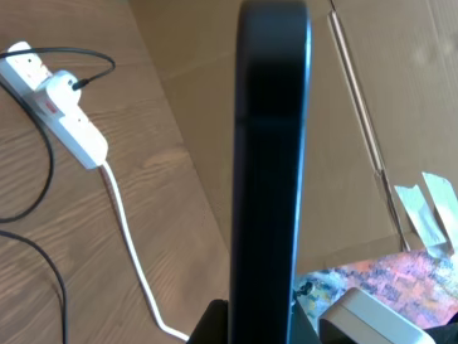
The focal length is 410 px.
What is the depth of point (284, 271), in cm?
6.2
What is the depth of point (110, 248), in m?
0.640
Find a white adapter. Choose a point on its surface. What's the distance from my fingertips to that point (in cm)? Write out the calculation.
Where the fingertips would meet: pixel (233, 319), depth ~ 9.5 cm
White adapter: pixel (48, 93), depth ~ 53.6 cm
Forward = object depth - fingertip depth = 53.6 - 9.5 = 44.1 cm
Right of the fingertips ~ -24.8 cm
Down from the fingertips ~ -14.0 cm
Straight-line distance = sqrt(forward**2 + right**2 + down**2) = sqrt(44.1**2 + (-24.8)**2 + (-14.0)**2) = 52.5 cm
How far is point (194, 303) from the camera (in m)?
0.845
